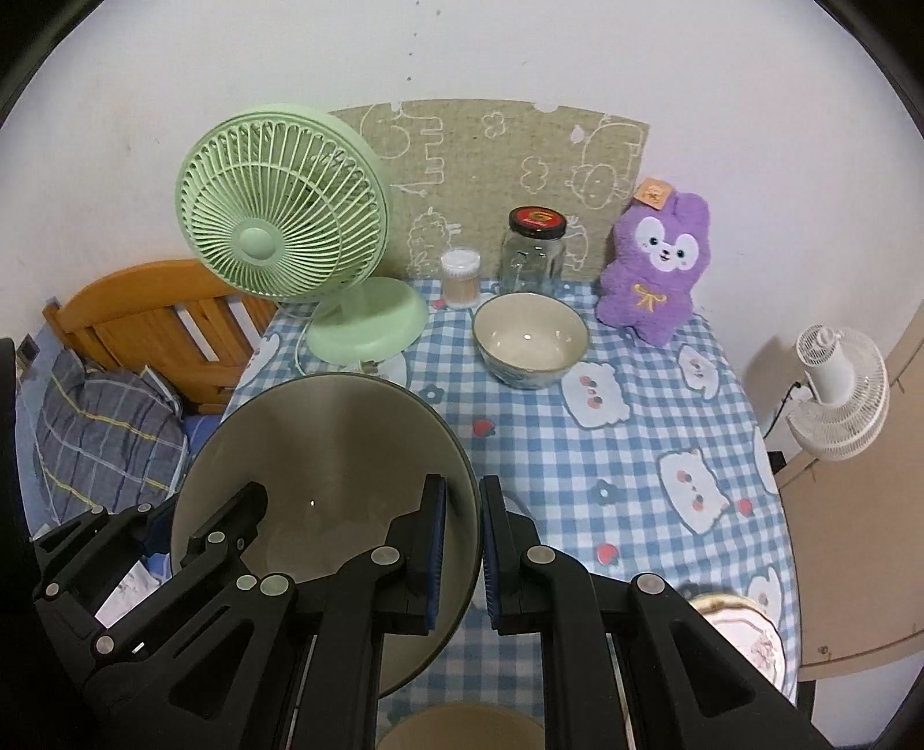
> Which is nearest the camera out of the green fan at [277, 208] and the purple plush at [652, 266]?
The green fan.
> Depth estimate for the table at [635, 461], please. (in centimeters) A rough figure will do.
The camera is 34 centimeters from the table at [635, 461].
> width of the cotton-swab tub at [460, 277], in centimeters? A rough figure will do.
Looks like 5 centimeters.
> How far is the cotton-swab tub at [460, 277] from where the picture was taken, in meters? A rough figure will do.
Somewhere near 0.44 meters.
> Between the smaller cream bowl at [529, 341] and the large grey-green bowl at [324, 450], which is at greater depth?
The smaller cream bowl is deeper.
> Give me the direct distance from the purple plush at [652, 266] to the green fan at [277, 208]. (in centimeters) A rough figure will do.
Best guess: 42 centimeters.
